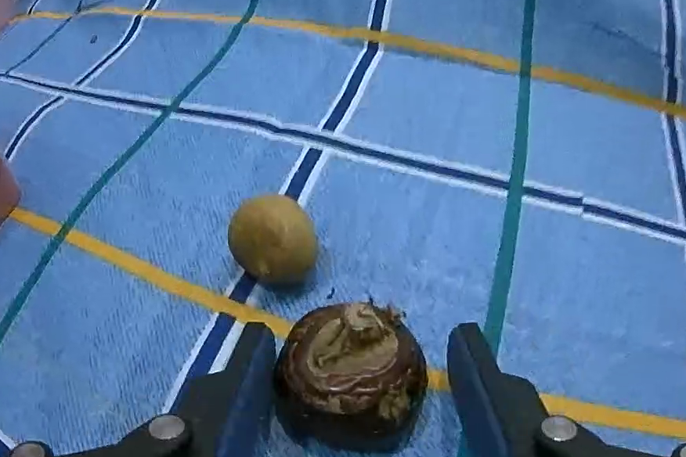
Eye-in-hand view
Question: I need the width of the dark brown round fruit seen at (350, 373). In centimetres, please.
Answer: 3.7

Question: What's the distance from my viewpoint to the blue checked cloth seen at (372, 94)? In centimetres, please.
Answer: 20.9

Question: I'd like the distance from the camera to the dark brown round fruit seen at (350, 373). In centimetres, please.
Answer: 10.8

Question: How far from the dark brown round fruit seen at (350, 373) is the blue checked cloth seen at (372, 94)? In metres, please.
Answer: 0.135

